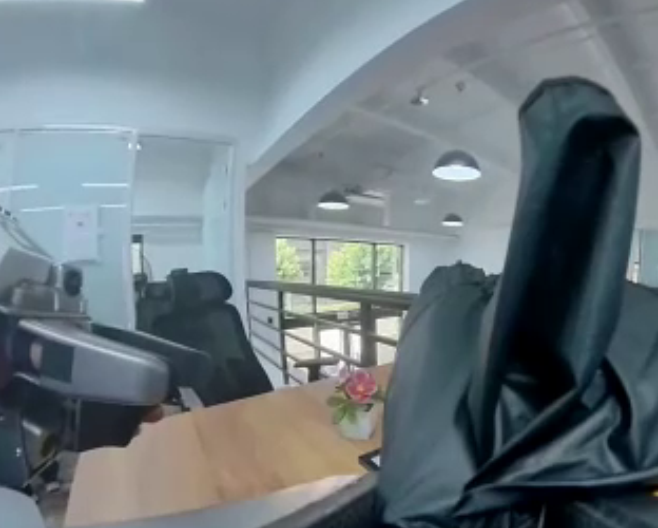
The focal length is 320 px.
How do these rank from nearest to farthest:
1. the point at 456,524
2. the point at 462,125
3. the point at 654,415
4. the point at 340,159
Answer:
1. the point at 654,415
2. the point at 456,524
3. the point at 462,125
4. the point at 340,159

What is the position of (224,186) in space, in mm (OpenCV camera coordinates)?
(-1064, -771, 3455)

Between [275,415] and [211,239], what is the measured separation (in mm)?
3218

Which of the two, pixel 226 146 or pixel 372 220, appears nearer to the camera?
pixel 226 146

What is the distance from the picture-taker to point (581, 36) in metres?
2.217

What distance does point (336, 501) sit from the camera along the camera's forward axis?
0.079 meters

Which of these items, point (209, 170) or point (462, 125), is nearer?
point (209, 170)

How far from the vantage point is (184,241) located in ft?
11.835

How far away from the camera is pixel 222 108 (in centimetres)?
324.7

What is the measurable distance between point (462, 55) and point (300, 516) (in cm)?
389.0

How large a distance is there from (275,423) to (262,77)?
11.613 feet

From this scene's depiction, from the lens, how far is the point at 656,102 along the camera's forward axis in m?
2.540

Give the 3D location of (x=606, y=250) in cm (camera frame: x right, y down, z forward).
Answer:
(6.1, -0.6, 5.4)

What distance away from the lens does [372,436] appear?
59.2cm

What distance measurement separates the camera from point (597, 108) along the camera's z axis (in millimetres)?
54

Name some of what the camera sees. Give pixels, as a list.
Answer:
- umbrella (555, 319)

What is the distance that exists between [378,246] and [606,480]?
641.8cm

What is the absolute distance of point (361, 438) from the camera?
0.578 m
